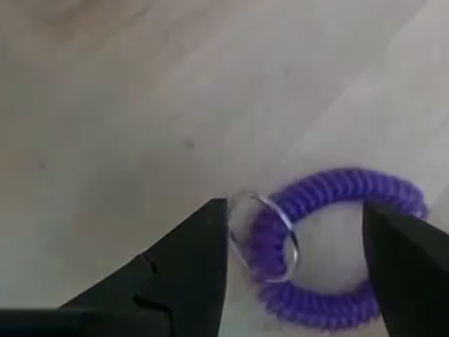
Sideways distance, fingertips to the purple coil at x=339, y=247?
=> My estimate is 1.5 centimeters to the right.
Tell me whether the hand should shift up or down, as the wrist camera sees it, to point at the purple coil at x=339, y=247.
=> Down from the camera's view.
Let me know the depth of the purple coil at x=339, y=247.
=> It's 12.9 centimeters away.
